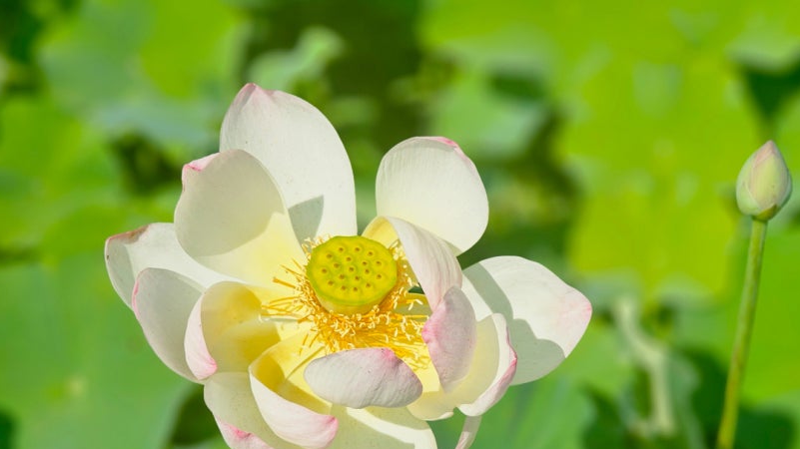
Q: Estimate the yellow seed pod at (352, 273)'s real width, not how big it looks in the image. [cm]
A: To grasp the yellow seed pod at (352, 273), the gripper must open about 3.7 centimetres.
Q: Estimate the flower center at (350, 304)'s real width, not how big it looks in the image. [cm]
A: To grasp the flower center at (350, 304), the gripper must open about 6.3 centimetres.
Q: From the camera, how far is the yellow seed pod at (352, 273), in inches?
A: The camera sees the yellow seed pod at (352, 273) at a depth of 24.2 inches.
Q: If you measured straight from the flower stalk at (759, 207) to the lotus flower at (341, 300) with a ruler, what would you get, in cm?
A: The direct distance between the flower stalk at (759, 207) and the lotus flower at (341, 300) works out to 16.8 centimetres.
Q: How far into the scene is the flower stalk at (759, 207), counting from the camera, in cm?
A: Looking through the camera, the flower stalk at (759, 207) is about 60.3 centimetres away.
